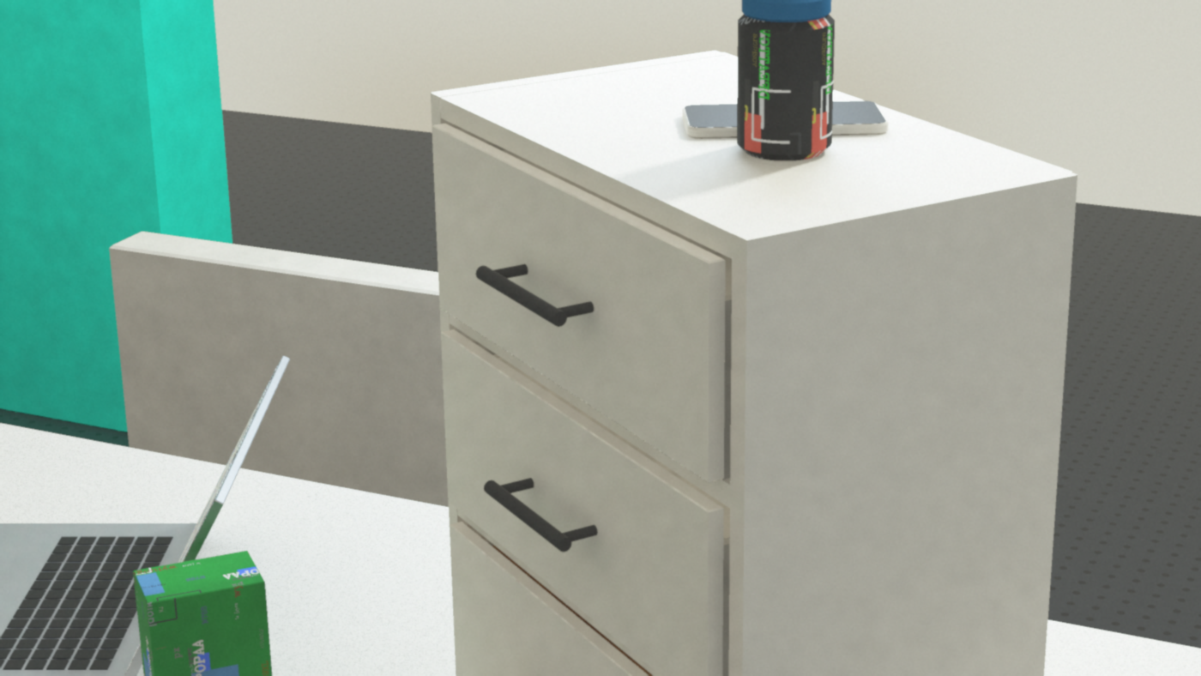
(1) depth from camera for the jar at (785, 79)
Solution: 1.43m.
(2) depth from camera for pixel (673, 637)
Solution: 1.44m.
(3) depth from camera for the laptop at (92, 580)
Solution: 2.01m.
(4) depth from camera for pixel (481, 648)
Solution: 1.74m.
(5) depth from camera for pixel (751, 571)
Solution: 1.37m.
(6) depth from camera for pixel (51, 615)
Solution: 1.94m.
